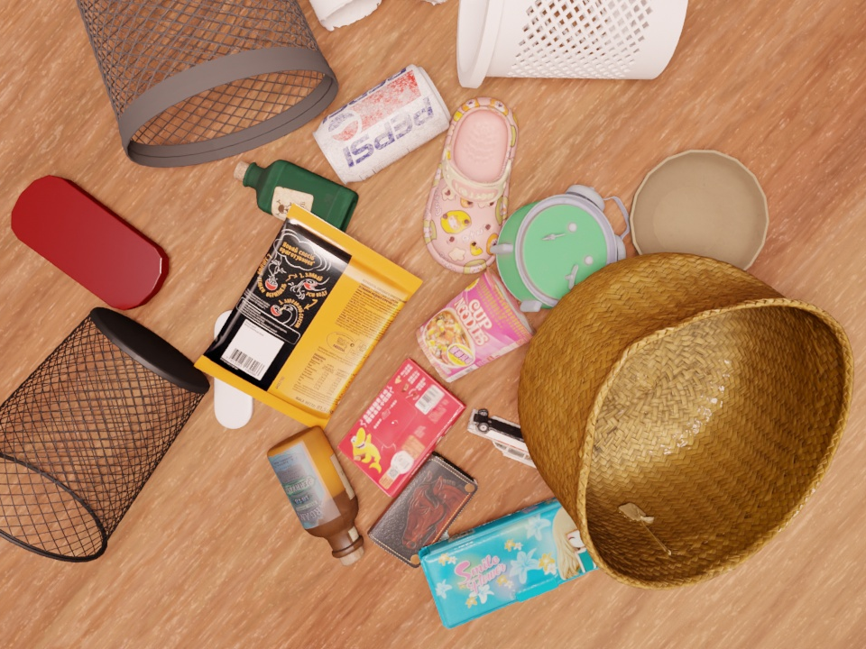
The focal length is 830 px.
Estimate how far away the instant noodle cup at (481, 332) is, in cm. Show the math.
Opposite edges: (426, 357), (514, 300)
True size across the view ≈ 11.6 cm
Apparent size = sqrt((514 - 426)^2 + (357 - 300)^2) = 105 px
Depth = focal length * true size / apparent size = 830 * 11.6 / 105 = 91.7 cm
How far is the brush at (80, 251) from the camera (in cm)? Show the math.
Opposite edges: (21, 192), (156, 292)
True size across the view ≈ 18.6 cm
Apparent size = sqrt((156 - 21)^2 + (292 - 192)^2) = 168 px
Depth = focal length * true size / apparent size = 830 * 18.6 / 168 = 91.9 cm
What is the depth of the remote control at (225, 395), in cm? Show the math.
Opposite edges: (231, 309), (231, 429)
True size across the view ≈ 13.7 cm
Apparent size = 429 - 309 = 120 px
Depth = focal length * true size / apparent size = 830 * 13.7 / 120 = 94.8 cm
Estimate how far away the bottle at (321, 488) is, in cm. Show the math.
Opposite edges: (291, 435), (356, 561)
True size across the view ≈ 16.0 cm
Apparent size = sqrt((356 - 291)^2 + (561 - 435)^2) = 142 px
Depth = focal length * true size / apparent size = 830 * 16.0 / 142 = 93.5 cm
